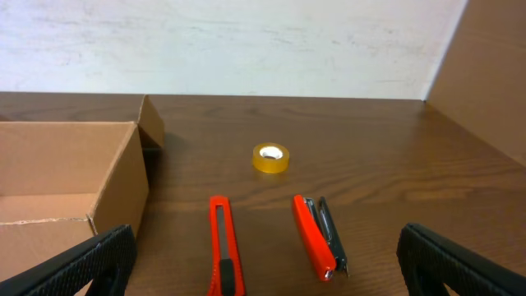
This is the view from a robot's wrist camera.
1. Is the strip of image to the left of the box at [74, 182] narrower than the strip to its right? Format: JSON
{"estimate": "yes"}
2. To reach the box at [74, 182] from the image centre, should the gripper move away from or towards the image's right edge? Format: JSON
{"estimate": "away from"}
